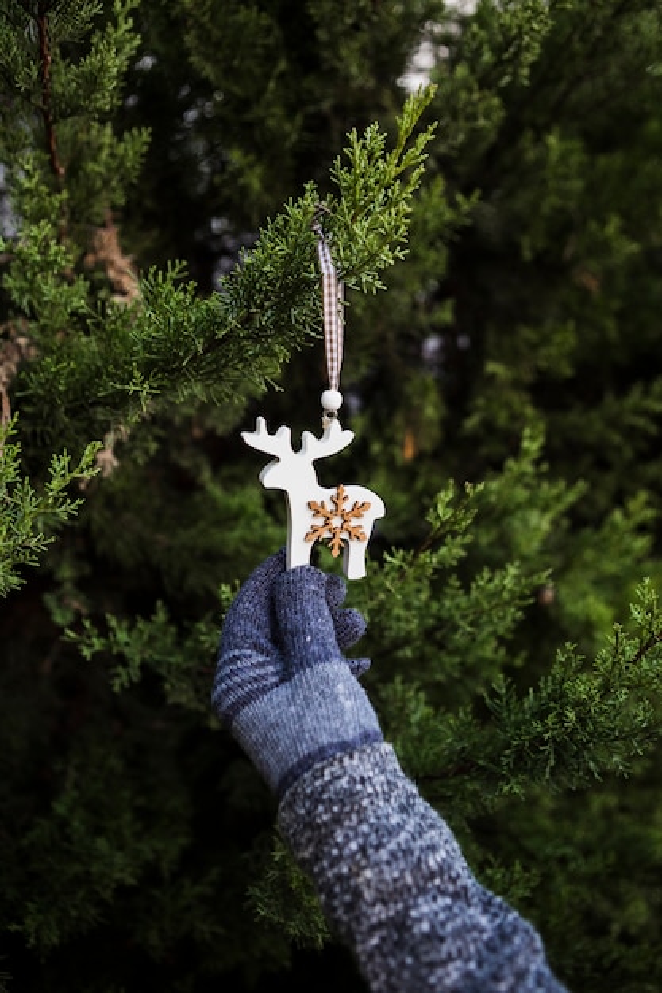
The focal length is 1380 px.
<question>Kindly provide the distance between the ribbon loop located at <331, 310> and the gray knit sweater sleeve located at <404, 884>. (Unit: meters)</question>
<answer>0.360 m.</answer>
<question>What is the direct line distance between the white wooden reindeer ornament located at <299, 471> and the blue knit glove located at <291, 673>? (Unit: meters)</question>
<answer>0.144 m.</answer>
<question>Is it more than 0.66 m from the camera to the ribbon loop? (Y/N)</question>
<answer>Y.</answer>
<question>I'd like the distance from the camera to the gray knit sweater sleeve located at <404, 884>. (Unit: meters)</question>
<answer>0.778 m.</answer>
